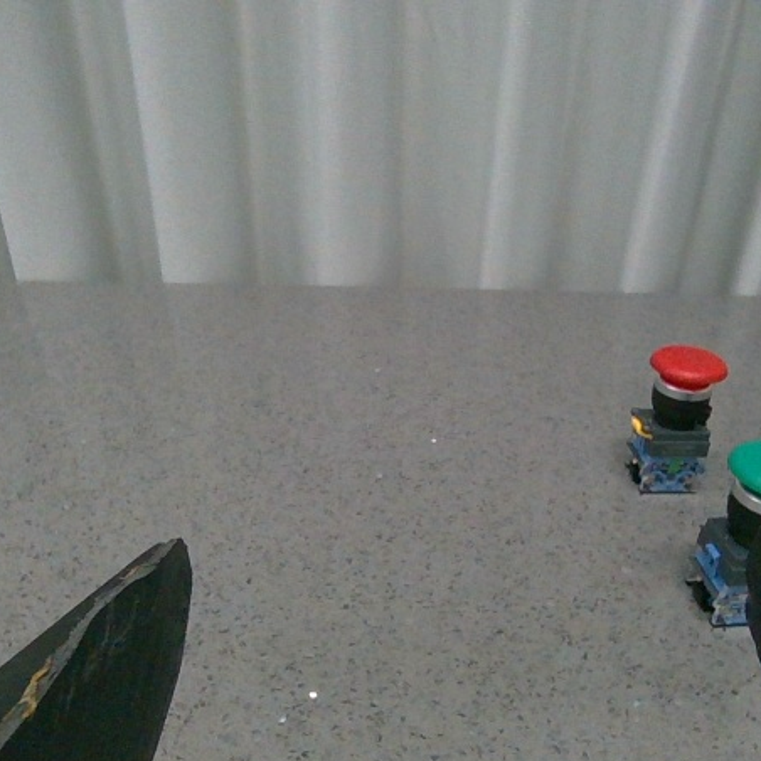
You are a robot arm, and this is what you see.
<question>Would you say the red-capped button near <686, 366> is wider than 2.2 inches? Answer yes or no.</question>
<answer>No</answer>
